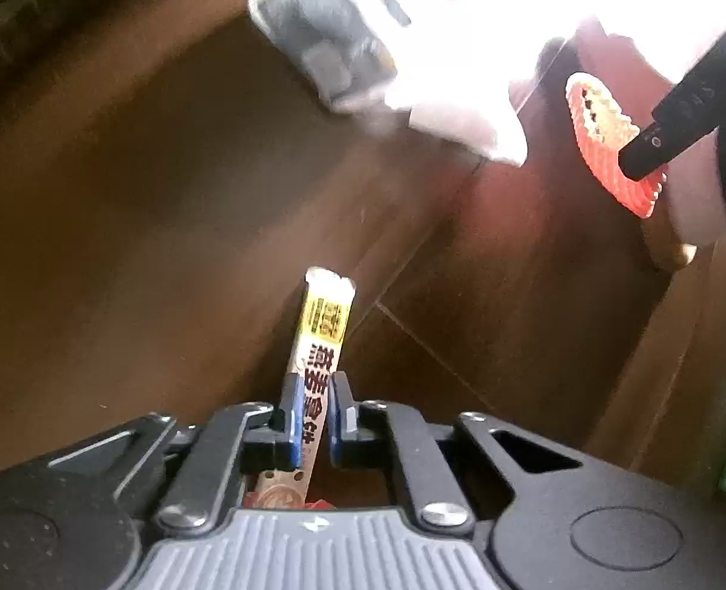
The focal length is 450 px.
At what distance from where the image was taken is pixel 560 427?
1.023 ft

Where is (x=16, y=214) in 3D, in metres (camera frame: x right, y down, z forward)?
(-0.200, -0.045, 0.200)

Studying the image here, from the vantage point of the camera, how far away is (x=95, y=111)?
0.217 meters

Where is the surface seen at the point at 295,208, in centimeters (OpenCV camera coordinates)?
(-3.9, -5.0, 25.5)

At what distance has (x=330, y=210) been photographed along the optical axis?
262 mm

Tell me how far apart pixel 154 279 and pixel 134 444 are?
16.7 cm

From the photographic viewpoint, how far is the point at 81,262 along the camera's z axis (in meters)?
0.214

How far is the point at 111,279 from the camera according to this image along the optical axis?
8.66 inches

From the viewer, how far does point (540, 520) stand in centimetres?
5.8

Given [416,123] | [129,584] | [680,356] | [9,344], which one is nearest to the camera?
[129,584]

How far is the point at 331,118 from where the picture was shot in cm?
26.5

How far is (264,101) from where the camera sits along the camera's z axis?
0.825 ft

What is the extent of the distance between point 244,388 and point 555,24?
408 mm

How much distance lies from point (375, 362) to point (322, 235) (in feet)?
0.268

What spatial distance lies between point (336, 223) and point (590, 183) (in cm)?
22.5

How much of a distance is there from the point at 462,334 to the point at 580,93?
0.167 metres

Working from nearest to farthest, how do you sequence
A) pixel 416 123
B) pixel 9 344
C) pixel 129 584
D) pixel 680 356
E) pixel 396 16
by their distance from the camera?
1. pixel 129 584
2. pixel 9 344
3. pixel 396 16
4. pixel 416 123
5. pixel 680 356

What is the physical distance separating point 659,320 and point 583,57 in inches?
10.08

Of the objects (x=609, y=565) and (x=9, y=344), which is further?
(x=9, y=344)

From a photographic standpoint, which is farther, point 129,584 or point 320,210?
point 320,210

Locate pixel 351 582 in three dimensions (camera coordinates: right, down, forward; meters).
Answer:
(0.000, 0.037, 0.049)

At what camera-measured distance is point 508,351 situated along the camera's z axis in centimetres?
29.7

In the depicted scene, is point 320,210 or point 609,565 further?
point 320,210
